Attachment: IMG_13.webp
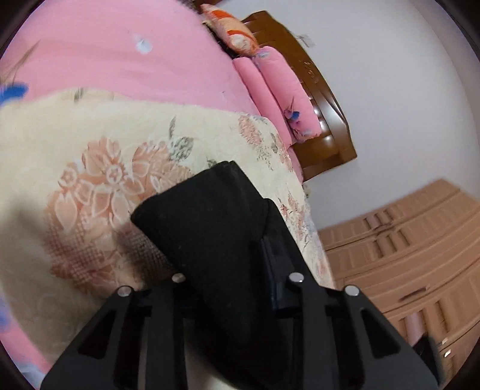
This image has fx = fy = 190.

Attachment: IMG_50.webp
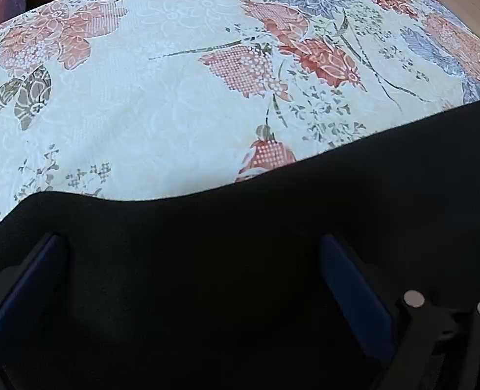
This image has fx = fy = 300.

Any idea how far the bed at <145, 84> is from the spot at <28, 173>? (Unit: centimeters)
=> 8.2 centimetres
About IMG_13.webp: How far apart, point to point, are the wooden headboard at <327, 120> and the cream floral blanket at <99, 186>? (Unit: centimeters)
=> 169.4 centimetres
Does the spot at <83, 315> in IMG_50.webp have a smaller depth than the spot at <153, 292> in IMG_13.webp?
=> Nope
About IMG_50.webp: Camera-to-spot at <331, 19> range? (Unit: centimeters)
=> 20.8 centimetres
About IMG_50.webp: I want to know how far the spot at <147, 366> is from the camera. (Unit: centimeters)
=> 9.4 centimetres
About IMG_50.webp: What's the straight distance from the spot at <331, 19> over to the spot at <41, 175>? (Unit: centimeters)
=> 23.5 centimetres
